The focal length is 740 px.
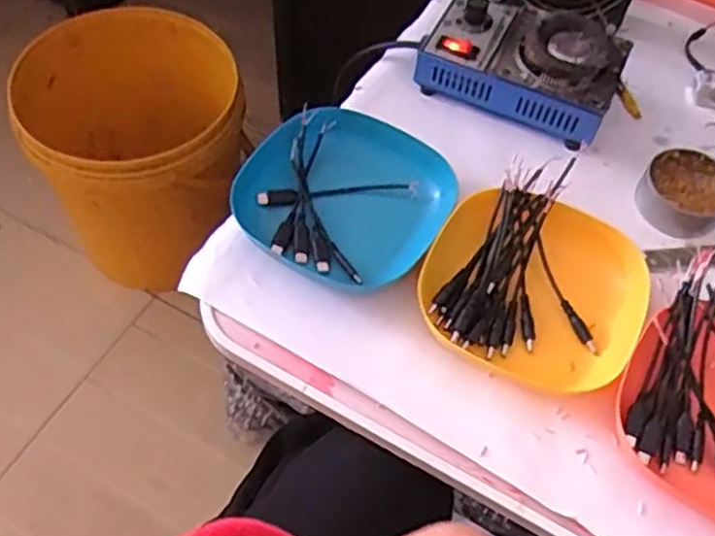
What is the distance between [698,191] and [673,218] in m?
0.030

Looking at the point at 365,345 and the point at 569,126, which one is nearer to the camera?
the point at 365,345

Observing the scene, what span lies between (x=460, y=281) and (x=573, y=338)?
0.083 m

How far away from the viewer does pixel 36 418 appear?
3.426ft

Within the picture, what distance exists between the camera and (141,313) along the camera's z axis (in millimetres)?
1068

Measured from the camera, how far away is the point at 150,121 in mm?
1209

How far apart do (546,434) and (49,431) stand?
0.739m

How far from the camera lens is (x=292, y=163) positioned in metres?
0.536

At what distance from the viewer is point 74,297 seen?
1.100m

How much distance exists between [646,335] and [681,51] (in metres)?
0.323

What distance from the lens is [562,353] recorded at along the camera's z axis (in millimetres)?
479

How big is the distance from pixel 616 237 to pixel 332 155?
210 mm

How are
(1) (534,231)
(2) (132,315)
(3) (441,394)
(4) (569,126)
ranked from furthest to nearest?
(2) (132,315), (4) (569,126), (1) (534,231), (3) (441,394)

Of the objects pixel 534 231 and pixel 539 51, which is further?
pixel 539 51

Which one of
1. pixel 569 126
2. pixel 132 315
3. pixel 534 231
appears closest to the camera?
pixel 534 231

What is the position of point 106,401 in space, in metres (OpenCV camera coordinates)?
(-0.337, 0.180, 0.997)

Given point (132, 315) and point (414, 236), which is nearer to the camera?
point (414, 236)

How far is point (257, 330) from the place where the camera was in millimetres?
482

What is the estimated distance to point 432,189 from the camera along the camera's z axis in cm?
53.7

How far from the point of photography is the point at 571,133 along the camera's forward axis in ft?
1.870

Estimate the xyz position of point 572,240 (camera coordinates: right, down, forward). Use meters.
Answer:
(0.148, -0.019, 0.509)

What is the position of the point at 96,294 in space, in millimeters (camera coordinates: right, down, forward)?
(-385, 39, 1096)

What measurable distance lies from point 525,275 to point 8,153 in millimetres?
1204
